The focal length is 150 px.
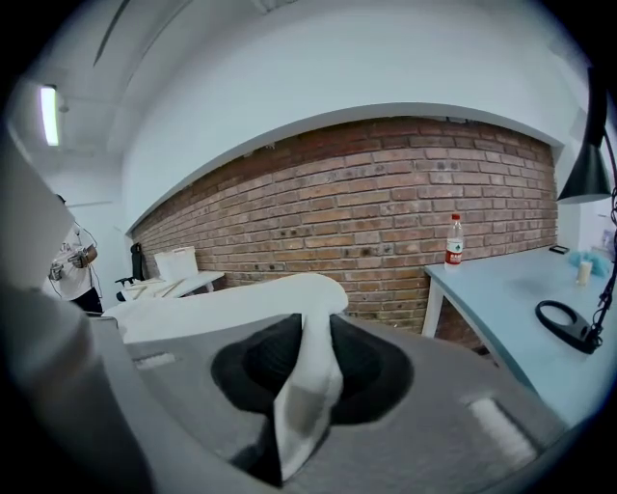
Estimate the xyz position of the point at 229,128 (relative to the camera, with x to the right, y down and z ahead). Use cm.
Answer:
(-40.8, -57.5, 56.4)

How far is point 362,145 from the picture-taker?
21.79 inches

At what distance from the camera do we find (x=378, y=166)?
0.56 meters

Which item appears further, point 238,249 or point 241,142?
point 238,249

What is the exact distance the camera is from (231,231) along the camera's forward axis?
850 mm

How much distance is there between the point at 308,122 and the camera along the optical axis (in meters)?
0.49

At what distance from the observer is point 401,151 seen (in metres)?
0.51

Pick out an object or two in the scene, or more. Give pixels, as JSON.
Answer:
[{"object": "cushion", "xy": [231, 301]}]

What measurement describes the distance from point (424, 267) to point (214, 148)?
3.986ft

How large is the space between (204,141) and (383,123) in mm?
941

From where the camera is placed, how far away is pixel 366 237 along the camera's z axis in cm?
63.0

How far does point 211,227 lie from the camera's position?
2.969 feet

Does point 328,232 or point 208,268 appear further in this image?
point 208,268

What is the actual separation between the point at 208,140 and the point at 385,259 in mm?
1119

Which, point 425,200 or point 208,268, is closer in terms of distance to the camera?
point 425,200

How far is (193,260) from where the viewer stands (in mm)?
903

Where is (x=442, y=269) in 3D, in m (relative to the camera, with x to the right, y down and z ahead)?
(0.562, 0.114, 0.490)

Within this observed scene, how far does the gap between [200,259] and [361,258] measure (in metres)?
1.19
